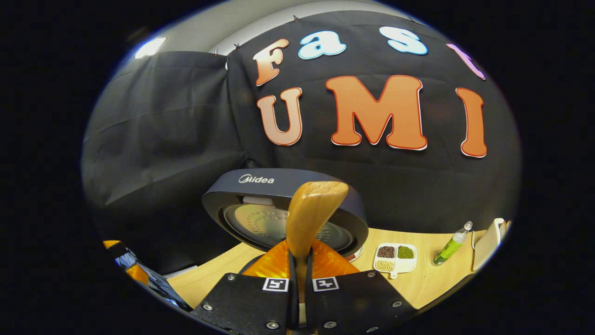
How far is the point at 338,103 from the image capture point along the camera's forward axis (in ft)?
1.694

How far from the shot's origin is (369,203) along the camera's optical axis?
1.885 feet

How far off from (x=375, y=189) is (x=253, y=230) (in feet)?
1.646

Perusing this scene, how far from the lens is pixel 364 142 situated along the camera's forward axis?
517 mm

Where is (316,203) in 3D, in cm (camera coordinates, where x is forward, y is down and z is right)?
(8.6, 2.2, 1.1)

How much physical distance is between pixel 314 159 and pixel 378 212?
0.397m

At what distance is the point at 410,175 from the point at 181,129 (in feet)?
3.976

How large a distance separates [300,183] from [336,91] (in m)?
0.544

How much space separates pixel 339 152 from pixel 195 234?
0.971 metres

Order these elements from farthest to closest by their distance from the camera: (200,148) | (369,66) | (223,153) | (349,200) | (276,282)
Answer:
(223,153), (200,148), (369,66), (349,200), (276,282)

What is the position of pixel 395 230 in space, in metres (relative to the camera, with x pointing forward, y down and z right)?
(0.527, 0.311, 0.445)

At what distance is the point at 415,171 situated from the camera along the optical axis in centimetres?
43.0

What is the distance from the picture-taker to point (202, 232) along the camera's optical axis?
0.727m

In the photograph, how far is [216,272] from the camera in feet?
1.146

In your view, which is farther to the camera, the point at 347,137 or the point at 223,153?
the point at 223,153

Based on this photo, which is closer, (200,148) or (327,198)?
(327,198)

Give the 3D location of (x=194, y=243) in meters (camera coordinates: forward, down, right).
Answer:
(0.649, 0.510, -0.653)

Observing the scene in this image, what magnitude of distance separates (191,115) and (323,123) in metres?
0.847

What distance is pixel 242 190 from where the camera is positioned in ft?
0.403

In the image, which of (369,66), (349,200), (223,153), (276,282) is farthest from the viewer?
(223,153)

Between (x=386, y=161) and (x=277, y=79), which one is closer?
(x=386, y=161)

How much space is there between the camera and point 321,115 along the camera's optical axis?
585 mm

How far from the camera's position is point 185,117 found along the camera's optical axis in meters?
0.690
